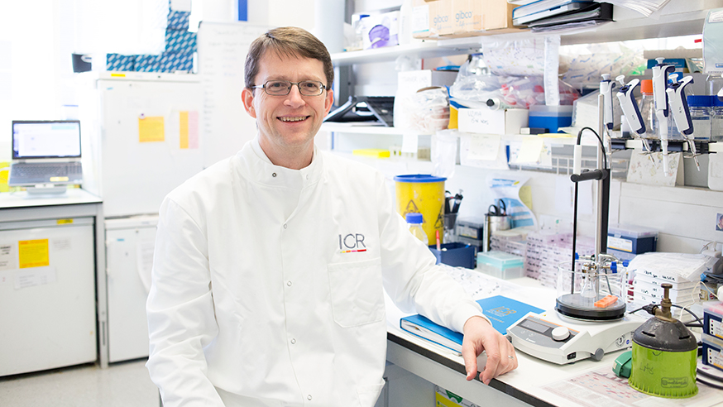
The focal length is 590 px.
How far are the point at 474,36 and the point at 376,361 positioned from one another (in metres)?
1.21

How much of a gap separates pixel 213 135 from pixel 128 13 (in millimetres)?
975

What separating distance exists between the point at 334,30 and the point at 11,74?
247 centimetres

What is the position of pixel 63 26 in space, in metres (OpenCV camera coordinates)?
(-2.11, -1.25, 4.18)

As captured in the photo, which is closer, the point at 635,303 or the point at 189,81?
the point at 635,303

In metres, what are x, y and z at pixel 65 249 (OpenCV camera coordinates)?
(-1.58, 0.25, 3.15)

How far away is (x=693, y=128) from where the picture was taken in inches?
56.7

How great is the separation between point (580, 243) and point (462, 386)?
0.87m

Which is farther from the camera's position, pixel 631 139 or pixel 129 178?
pixel 129 178

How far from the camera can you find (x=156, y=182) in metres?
3.36

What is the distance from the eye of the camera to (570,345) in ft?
4.45

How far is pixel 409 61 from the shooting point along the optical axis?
9.13 feet

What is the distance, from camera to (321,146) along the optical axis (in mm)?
3811

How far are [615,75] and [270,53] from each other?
1150 millimetres

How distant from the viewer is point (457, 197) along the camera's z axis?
7.97 feet

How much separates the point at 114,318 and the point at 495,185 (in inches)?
86.8

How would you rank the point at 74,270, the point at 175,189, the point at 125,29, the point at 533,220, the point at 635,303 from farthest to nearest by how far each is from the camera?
the point at 125,29
the point at 74,270
the point at 533,220
the point at 635,303
the point at 175,189

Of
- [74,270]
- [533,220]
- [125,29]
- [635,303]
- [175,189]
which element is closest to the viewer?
[175,189]

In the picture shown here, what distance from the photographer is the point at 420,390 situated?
77.4 inches

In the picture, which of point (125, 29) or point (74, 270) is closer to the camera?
point (74, 270)

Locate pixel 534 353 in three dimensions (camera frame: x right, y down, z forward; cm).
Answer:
(41, 36, 140)

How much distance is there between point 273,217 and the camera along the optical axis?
1.48 meters

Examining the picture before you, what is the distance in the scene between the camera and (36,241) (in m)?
3.08
